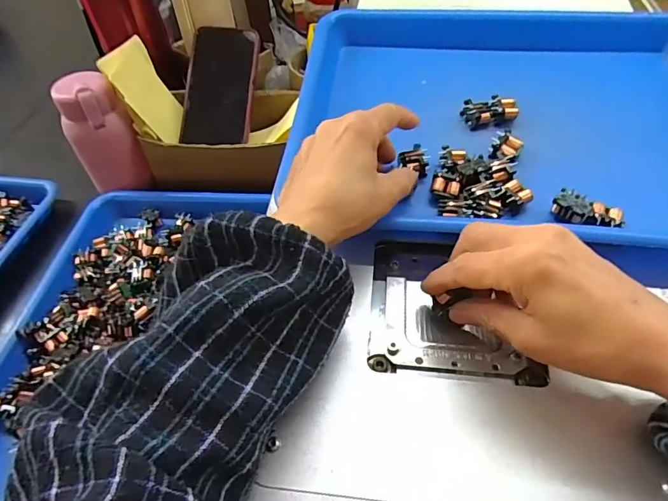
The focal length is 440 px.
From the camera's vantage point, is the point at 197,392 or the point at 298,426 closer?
the point at 197,392

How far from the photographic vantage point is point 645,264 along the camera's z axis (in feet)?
0.921

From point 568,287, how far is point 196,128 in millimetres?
446

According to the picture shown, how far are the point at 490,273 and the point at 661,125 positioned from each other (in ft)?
0.893

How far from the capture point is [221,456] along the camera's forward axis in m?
0.172

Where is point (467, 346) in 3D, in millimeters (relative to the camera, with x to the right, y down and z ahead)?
(79, 57, 257)

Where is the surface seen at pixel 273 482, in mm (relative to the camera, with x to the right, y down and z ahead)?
(-28, 107, 203)

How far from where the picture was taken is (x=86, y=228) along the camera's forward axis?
18.87 inches

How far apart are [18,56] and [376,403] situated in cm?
116.6

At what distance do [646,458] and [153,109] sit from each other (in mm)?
519

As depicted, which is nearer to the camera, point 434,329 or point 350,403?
point 350,403

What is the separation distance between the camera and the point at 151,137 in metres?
0.500

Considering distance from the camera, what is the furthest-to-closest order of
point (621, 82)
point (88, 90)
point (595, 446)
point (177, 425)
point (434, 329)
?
point (88, 90) > point (621, 82) > point (434, 329) > point (595, 446) > point (177, 425)

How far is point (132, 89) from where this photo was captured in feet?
1.538

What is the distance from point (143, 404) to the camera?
0.581 feet

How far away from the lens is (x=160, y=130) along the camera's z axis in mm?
500

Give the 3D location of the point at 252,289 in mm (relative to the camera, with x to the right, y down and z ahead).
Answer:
(-36, 17, 196)

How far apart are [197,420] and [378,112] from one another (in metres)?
0.193

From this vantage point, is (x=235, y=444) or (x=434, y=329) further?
(x=434, y=329)

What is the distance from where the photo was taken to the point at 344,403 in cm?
23.3

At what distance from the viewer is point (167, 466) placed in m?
0.163

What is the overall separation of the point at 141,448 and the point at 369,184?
0.167 meters

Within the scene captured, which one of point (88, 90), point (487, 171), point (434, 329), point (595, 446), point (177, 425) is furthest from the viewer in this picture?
point (88, 90)
